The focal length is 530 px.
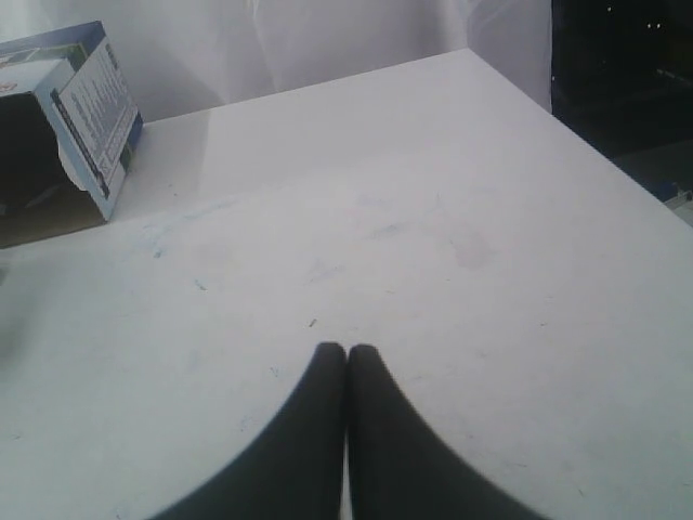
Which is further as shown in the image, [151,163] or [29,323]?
[151,163]

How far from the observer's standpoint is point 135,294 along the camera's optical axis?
0.419 m

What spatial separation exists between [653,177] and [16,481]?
1716mm

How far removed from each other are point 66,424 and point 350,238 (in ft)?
0.742

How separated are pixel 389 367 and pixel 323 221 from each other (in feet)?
0.557

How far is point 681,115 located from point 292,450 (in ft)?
6.809

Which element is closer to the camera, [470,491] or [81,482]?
[470,491]

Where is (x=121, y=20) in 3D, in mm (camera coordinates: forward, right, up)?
(672, -278, 275)

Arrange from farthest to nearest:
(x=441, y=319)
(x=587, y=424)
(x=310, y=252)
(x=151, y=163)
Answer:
(x=151, y=163) > (x=310, y=252) > (x=441, y=319) > (x=587, y=424)

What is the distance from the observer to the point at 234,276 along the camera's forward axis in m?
0.410

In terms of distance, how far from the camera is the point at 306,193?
490 mm

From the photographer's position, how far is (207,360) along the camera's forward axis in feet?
1.130

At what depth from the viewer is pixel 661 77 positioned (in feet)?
6.278

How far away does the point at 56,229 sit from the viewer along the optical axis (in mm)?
508

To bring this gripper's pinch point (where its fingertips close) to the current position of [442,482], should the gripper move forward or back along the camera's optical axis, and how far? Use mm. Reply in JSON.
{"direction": "back", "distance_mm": 55}

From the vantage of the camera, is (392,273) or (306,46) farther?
(306,46)

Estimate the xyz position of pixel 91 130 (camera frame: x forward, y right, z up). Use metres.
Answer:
(0.524, -0.247, 0.107)

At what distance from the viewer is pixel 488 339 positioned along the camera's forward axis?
311 millimetres

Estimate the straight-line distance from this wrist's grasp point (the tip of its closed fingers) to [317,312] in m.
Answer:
0.240

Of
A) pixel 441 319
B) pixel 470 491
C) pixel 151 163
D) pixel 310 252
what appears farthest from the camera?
pixel 151 163

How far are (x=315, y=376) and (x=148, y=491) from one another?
0.749 feet

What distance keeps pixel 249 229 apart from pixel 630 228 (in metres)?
0.292

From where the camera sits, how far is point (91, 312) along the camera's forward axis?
411mm

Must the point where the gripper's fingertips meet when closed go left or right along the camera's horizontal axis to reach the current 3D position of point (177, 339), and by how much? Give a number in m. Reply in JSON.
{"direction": "left", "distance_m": 0.114}

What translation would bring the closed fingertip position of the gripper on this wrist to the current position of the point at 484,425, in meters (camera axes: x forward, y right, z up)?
(0.148, 0.070, -0.061)

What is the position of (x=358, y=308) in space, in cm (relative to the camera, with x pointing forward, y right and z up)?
(35.4, 0.9, -4.5)

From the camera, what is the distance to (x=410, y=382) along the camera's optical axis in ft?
0.978
